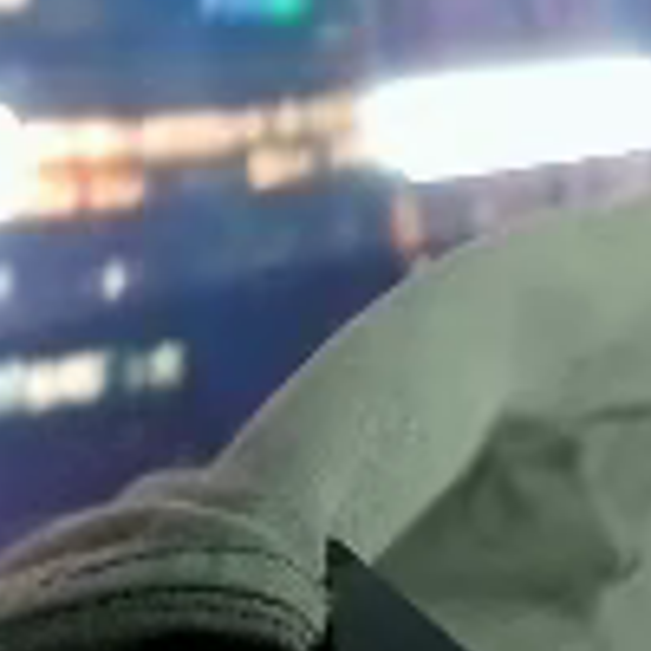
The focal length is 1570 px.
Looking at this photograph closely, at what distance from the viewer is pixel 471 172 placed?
1.220 ft

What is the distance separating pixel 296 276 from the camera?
333mm

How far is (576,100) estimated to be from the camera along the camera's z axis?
399 millimetres

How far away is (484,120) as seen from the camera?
376 millimetres

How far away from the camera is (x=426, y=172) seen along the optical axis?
36.1 centimetres

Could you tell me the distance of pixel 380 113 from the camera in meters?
0.353

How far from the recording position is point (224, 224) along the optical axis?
320 millimetres
